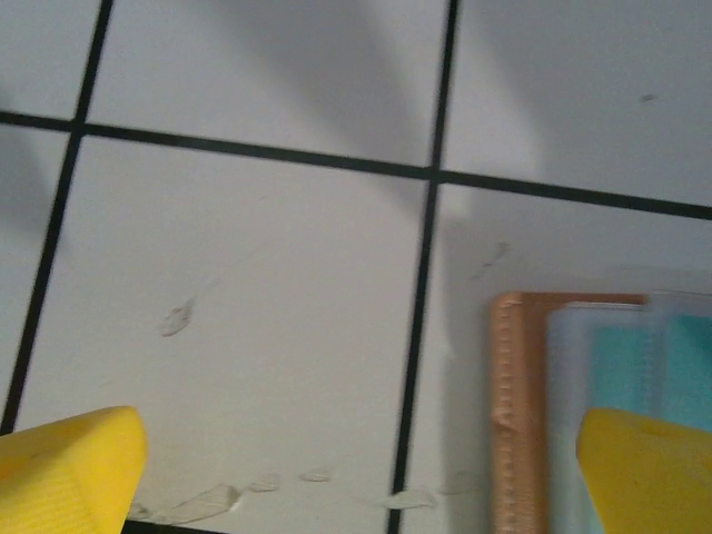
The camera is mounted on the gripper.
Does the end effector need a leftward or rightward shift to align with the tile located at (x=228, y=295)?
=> left
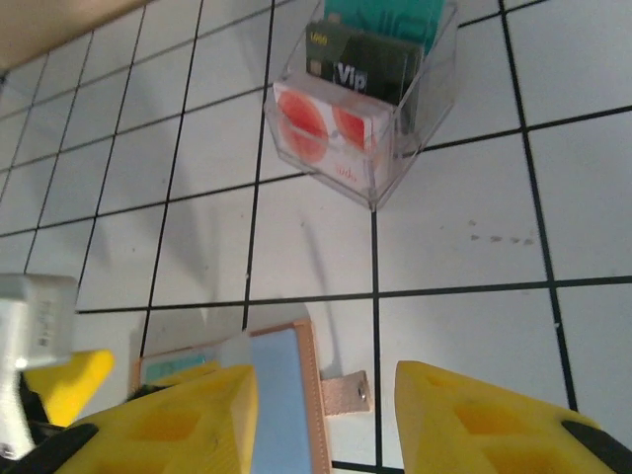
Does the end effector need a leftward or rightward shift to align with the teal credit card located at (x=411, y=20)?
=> right
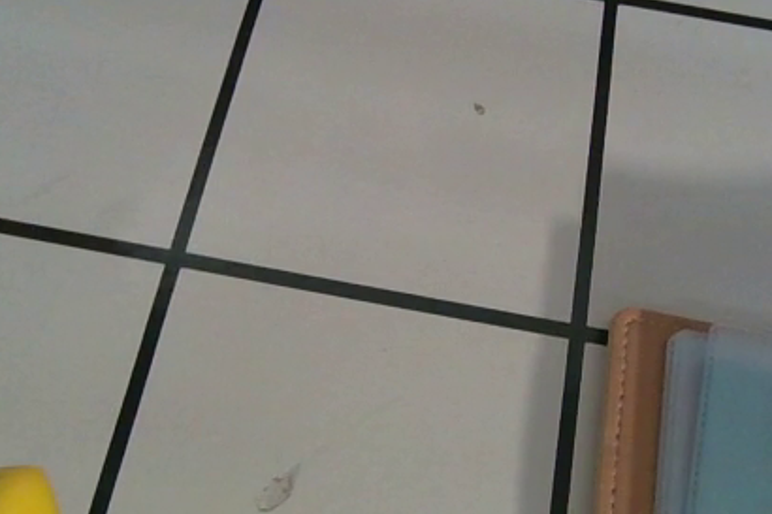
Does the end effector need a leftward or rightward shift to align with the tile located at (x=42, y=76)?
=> left
